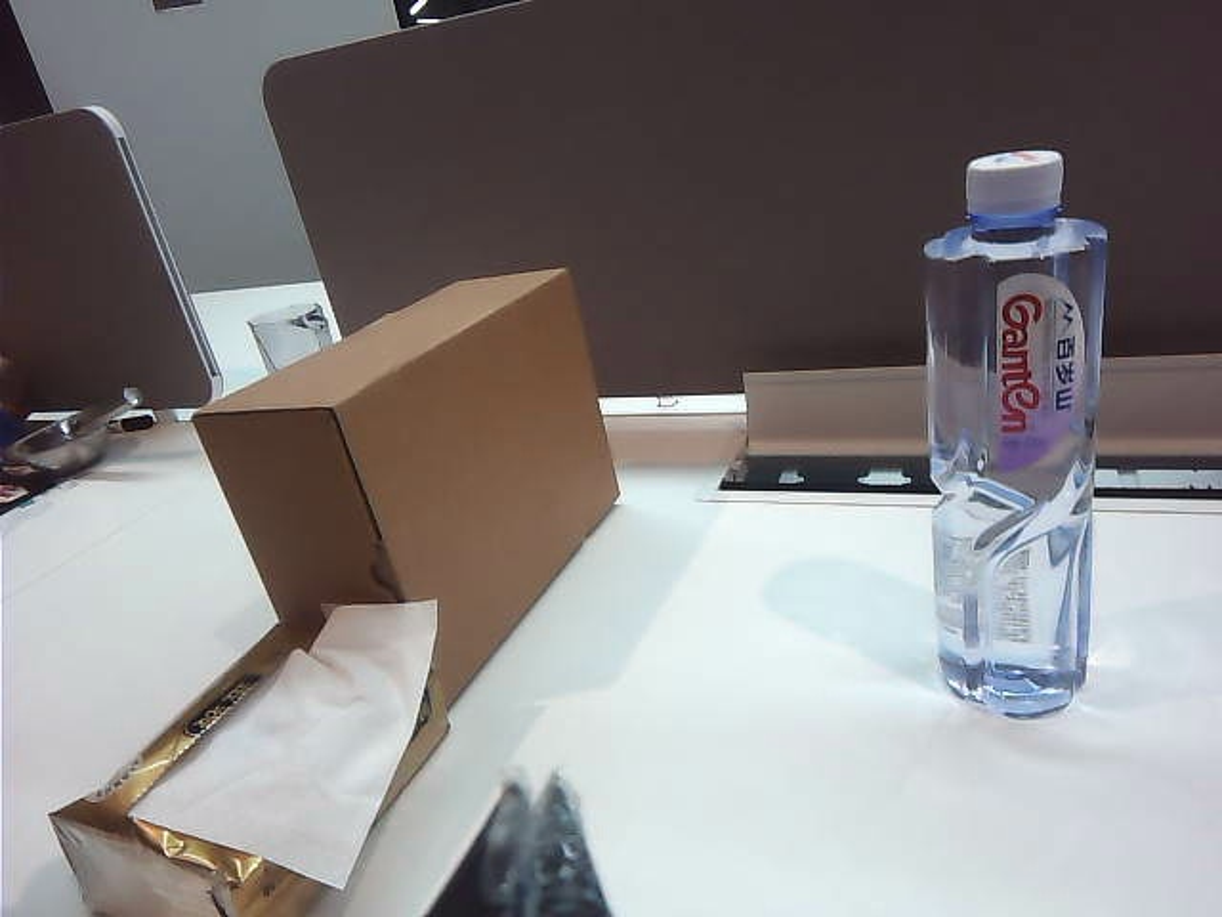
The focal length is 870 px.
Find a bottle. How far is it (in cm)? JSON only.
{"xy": [1012, 440], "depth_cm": 32.8}
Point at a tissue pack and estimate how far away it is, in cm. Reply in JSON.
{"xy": [270, 765], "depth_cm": 35.4}
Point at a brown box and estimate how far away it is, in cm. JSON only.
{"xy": [422, 440], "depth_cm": 42.9}
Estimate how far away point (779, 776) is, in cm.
37.5
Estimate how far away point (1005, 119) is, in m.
0.568
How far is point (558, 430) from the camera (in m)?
0.551
